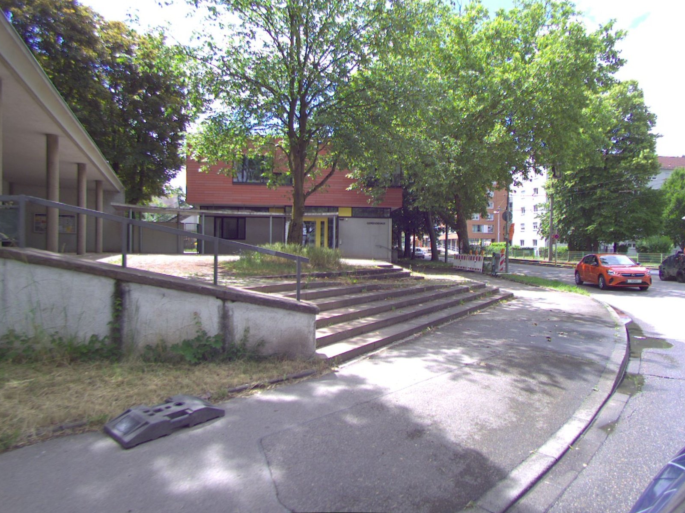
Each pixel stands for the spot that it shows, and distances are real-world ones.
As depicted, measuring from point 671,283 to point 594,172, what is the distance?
105 feet

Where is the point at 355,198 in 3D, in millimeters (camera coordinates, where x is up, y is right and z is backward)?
(3736, 901, -28130)

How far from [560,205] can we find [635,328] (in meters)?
45.5

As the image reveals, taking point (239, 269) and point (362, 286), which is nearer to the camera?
point (362, 286)

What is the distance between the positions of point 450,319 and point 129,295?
18.7ft

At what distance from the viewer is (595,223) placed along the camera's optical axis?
44.4 m

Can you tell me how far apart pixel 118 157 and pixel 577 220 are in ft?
149

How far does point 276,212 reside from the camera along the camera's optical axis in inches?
1070

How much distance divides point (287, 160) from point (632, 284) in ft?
50.5

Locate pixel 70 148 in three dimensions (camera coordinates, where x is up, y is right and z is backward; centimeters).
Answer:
(356, -924, -1437)

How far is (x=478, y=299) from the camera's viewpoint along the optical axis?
34.0 feet

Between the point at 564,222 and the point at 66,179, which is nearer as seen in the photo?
the point at 66,179

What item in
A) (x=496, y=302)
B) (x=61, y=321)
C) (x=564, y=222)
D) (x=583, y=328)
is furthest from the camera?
(x=564, y=222)

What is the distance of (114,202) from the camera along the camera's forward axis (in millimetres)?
22976

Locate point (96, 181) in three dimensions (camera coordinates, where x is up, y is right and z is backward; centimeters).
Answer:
(359, -1225, -2102)

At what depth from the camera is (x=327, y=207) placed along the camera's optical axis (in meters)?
28.6

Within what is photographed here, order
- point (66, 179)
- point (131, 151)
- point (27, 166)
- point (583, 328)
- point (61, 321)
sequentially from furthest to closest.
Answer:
point (131, 151) > point (66, 179) > point (27, 166) > point (583, 328) > point (61, 321)

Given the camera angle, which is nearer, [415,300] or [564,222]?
[415,300]

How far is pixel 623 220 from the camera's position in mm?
43792

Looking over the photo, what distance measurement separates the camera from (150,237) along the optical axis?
1048 inches

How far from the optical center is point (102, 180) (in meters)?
21.6

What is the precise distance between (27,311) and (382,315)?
15.4 feet

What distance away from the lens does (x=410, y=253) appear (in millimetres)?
48145
